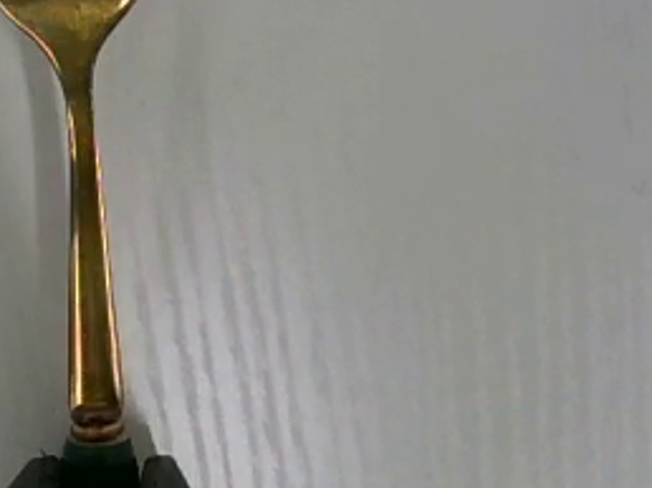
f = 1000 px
**Pixel x=251, y=147 or pixel x=59, y=6, farther from camera?**
Pixel x=251, y=147

**Pixel x=59, y=6 is how far from pixel x=251, y=147?**
1.4 inches

**I'd like the distance from the camera to pixel x=405, y=11.**
6.1 inches

**Along the viewing direction, how far away is pixel x=178, y=456?**
5.9 inches

**How far would I have to move to get from pixel x=405, y=11 to pixel x=178, y=456 in a straight line?**
2.9 inches

**dist pixel x=168, y=408 to pixel x=218, y=140?**
1.6 inches

**Depth to pixel x=218, y=140, please.**
5.8 inches

**From the camera, how far is pixel x=390, y=195?**
6.2 inches

